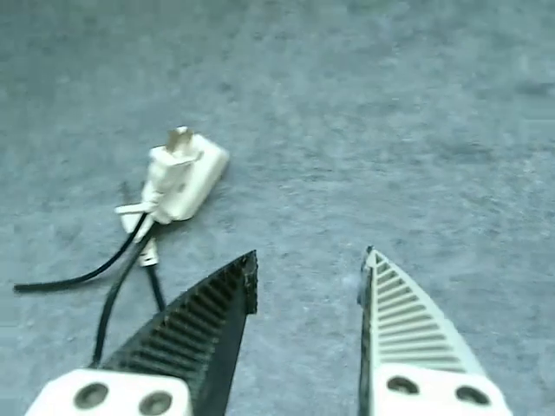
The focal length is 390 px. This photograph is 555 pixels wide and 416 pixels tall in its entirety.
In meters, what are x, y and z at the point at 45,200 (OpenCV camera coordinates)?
(-0.145, -0.004, 0.246)

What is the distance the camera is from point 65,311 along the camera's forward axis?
0.25 metres

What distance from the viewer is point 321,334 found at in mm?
223

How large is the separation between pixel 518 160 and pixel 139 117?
0.21m

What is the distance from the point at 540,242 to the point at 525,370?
0.07 metres

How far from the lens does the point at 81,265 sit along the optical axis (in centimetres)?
24.5

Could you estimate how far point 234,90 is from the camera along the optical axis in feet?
0.74

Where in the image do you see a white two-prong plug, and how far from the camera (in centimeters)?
(182, 173), 20.7 centimeters

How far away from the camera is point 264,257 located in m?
0.23

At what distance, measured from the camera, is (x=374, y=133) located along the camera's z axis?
0.704 feet

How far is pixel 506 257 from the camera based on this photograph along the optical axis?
20.7 cm

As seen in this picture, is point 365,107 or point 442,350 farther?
point 365,107

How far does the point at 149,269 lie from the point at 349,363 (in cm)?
12.8

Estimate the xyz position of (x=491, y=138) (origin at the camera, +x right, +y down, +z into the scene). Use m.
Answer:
(0.112, -0.036, 0.206)

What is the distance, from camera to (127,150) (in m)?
0.24

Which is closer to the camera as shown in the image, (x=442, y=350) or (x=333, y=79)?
(x=442, y=350)

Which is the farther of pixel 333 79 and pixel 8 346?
pixel 8 346

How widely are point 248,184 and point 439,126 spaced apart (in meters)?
0.11
